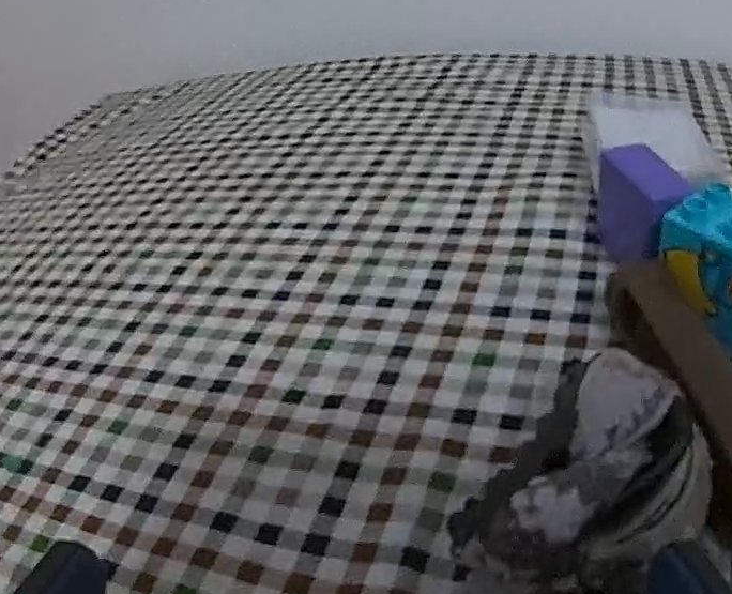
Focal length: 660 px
Q1. Find the purple block. Give the pixel, then the depth in mm. Return JSON.
A1. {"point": [638, 197], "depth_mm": 219}

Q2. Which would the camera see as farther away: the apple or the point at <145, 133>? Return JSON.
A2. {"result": null}

Q3. Where in the image do you see the brown bar, and how far from the camera (in mm)? Return JSON.
A3. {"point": [702, 379], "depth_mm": 170}

